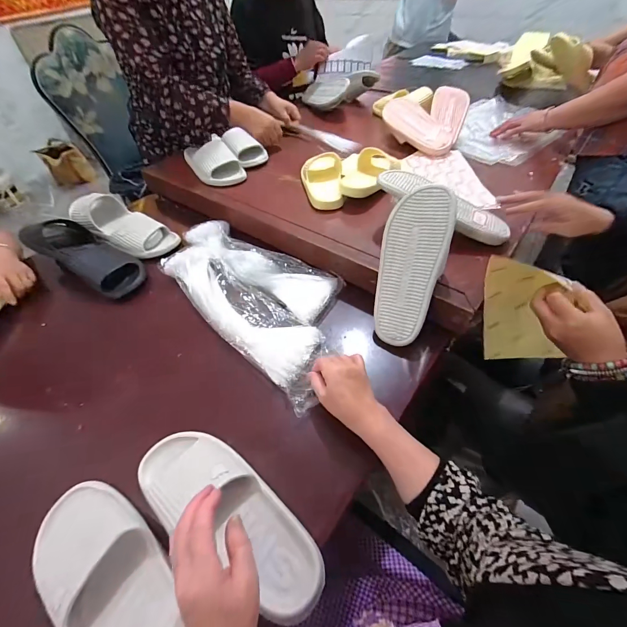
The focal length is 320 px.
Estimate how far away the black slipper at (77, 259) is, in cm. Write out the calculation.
Opposite edges: (30, 225), (138, 288)
Actual span parallel to the image plane ≈ 29.1 cm
Apparent span = sqrt((138 - 30)^2 + (288 - 225)^2) = 125 px
Distance = focal length * actual span / apparent span = 320 * 29.1 / 125 = 74.5 cm
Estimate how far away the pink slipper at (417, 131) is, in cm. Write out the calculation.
Opposite edges: (386, 103), (445, 154)
Actual span parallel to the image plane ≈ 23.2 cm
Apparent span = sqrt((445 - 386)^2 + (154 - 103)^2) = 78 px
Distance = focal length * actual span / apparent span = 320 * 23.2 / 78 = 95.2 cm
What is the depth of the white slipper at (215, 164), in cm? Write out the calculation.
Opposite edges: (206, 142), (237, 184)
Actual span parallel to the image plane ≈ 14.9 cm
Apparent span = sqrt((237 - 206)^2 + (184 - 142)^2) = 52 px
Distance = focal length * actual span / apparent span = 320 * 14.9 / 52 = 91.7 cm
